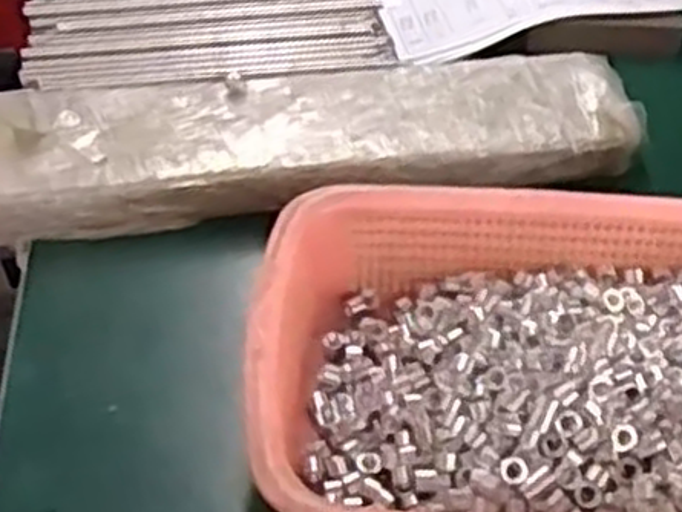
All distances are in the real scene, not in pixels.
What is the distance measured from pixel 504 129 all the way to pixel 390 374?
0.212 metres

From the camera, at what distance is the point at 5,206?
2.098 ft

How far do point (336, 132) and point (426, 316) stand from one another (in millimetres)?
152

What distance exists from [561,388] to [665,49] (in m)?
0.396

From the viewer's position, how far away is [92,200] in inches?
25.83

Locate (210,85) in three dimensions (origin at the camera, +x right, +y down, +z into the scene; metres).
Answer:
(-0.086, -0.113, 0.721)

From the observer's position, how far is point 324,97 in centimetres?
71.9

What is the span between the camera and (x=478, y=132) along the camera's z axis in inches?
27.45

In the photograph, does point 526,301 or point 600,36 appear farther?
point 600,36

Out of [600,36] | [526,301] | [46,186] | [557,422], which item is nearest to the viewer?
[557,422]

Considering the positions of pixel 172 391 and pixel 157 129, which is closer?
pixel 172 391

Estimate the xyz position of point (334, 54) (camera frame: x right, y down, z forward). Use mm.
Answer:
(-4, -140, 752)

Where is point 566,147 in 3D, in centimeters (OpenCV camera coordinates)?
(14.4, -6.9, 69.7)

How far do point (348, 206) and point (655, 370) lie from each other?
18.1 cm

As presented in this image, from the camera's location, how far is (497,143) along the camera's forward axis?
69.7 cm

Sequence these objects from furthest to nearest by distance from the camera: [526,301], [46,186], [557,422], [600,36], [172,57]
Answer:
[600,36]
[172,57]
[46,186]
[526,301]
[557,422]

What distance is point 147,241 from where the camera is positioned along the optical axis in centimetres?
67.7

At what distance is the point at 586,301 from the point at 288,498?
0.677ft

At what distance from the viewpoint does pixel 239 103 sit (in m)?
0.709

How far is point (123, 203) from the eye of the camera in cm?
66.2

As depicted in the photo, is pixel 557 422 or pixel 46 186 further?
pixel 46 186

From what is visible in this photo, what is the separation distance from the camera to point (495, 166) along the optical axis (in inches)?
27.39

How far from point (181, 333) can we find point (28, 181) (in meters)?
0.133
